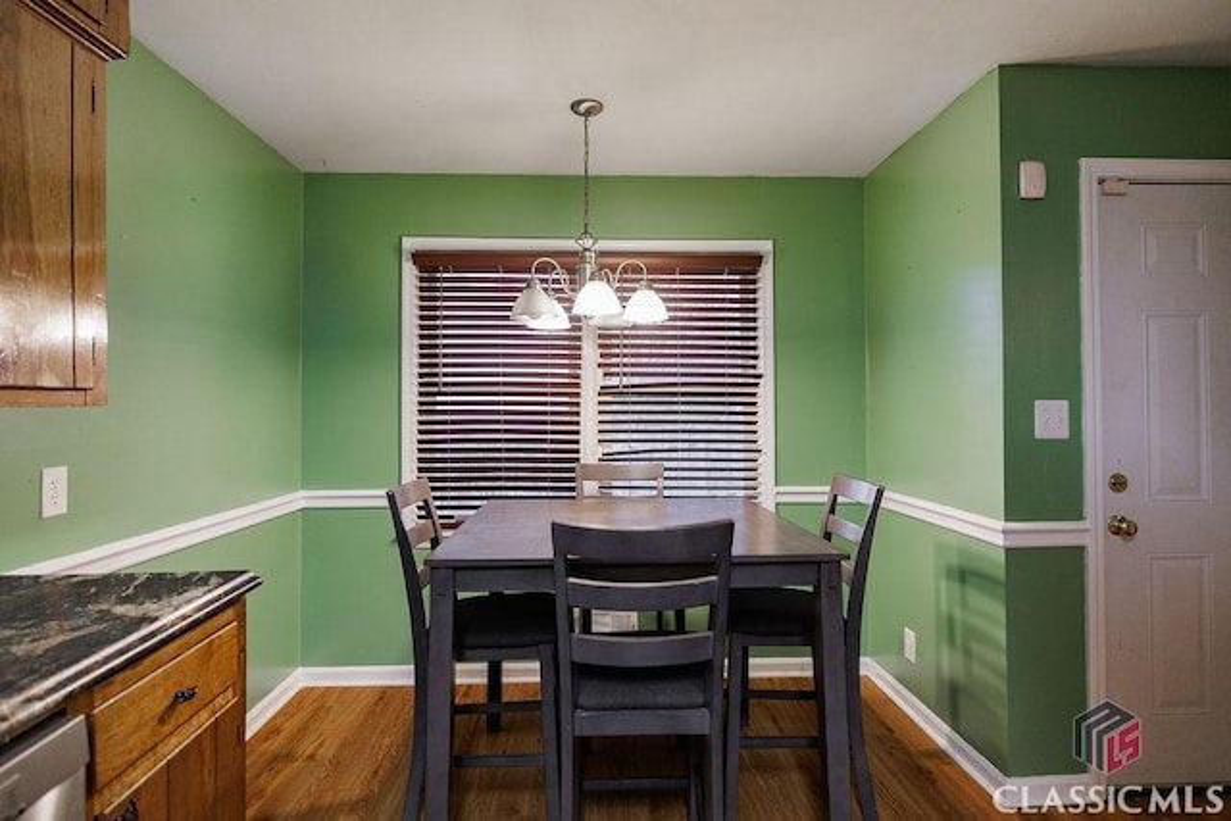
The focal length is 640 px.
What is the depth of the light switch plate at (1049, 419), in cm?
213.5
